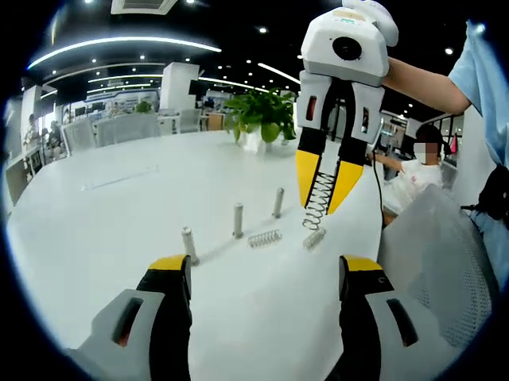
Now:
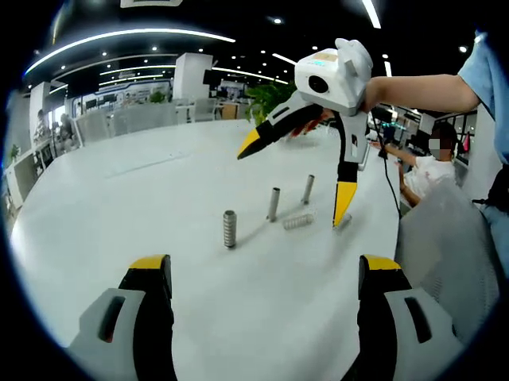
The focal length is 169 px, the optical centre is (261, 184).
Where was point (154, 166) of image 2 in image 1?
[131, 179]
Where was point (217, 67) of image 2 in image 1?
[203, 77]
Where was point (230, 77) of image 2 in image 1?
[216, 87]
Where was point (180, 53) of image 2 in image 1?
[167, 62]
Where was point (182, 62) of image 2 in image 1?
[169, 71]
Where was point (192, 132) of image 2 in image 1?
[172, 145]
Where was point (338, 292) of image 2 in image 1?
[305, 312]
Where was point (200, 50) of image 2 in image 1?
[187, 59]
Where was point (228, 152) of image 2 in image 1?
[204, 164]
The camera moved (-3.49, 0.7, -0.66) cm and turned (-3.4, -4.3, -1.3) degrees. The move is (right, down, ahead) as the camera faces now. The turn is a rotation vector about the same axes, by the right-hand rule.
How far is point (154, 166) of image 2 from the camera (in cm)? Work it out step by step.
Match in image 1: (131, 179)
Lens distortion: too large to triangulate
Depth by eye ≈ 39.3 cm
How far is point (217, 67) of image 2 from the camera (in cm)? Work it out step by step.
Match in image 1: (203, 77)
Lens distortion: too large to triangulate
Depth by eye ≈ 469.7 cm
